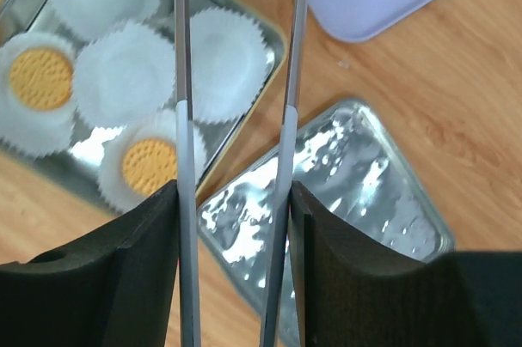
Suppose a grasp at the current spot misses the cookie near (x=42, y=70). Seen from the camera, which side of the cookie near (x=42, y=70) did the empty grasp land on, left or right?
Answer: right
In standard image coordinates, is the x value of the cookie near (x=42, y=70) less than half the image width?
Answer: yes
